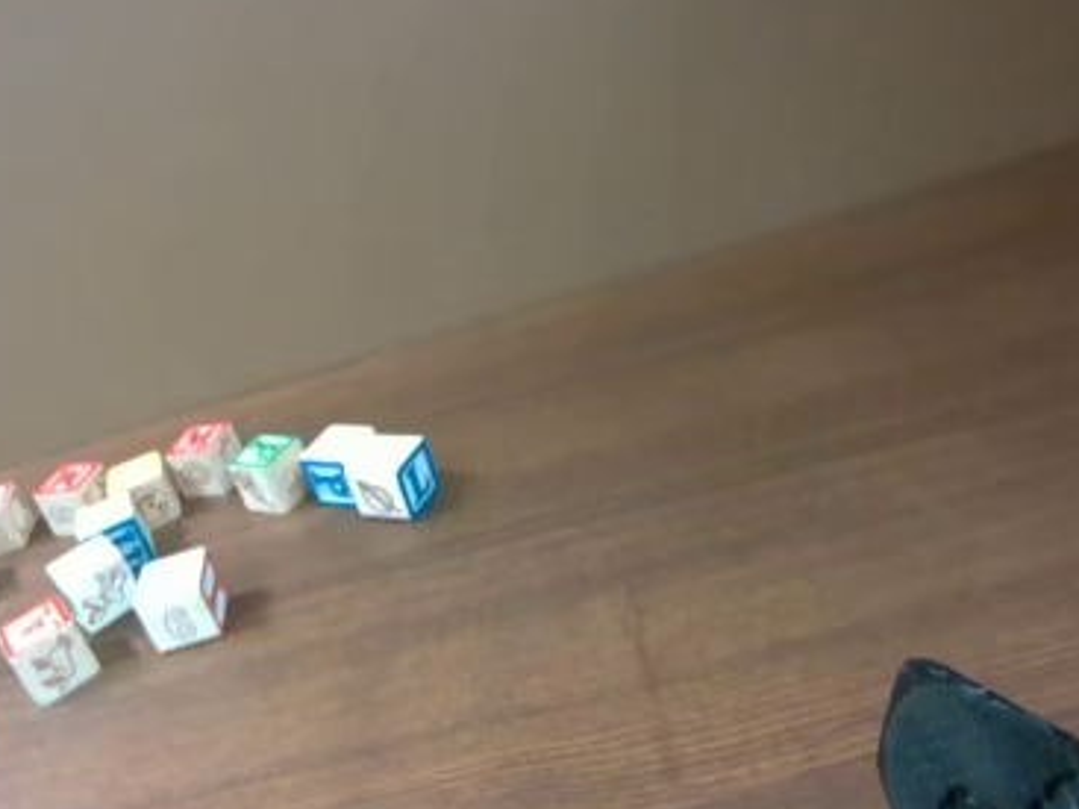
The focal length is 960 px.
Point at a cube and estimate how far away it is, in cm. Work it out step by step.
Location: (42, 639)
Edge pixels: (24, 611), (71, 690)
Span in the image = sqrt((71 - 24)**2 + (690 - 611)**2) = 92 px
True span ~ 4.0 cm
Depth = focal length * true span / span in the image = 960 * 4.0 / 92 = 41.7 cm
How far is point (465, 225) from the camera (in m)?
0.608
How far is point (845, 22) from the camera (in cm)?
57.2
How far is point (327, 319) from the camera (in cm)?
62.9
